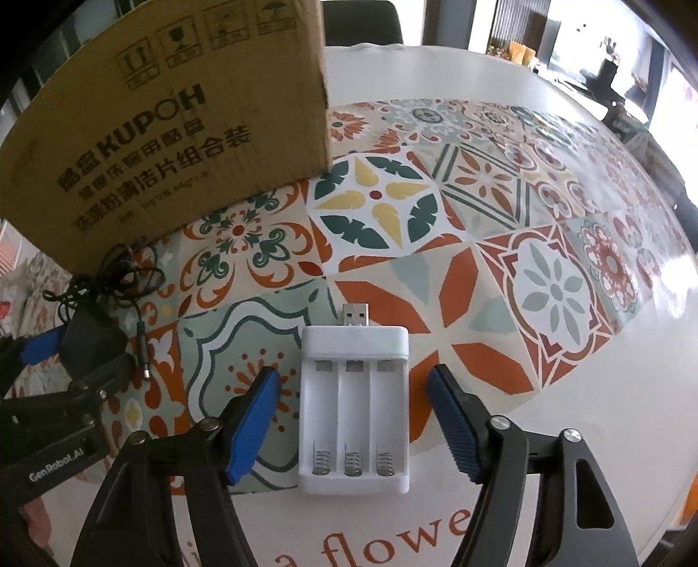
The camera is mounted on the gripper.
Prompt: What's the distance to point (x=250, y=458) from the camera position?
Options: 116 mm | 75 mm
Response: 75 mm

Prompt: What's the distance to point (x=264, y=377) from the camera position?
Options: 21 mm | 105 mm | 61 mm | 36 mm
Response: 105 mm

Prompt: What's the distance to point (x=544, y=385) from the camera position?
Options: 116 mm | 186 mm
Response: 116 mm

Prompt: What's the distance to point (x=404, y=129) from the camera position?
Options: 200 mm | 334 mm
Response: 200 mm

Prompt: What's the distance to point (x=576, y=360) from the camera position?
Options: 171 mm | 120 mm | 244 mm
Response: 120 mm

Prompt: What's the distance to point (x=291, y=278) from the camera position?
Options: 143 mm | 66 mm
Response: 143 mm

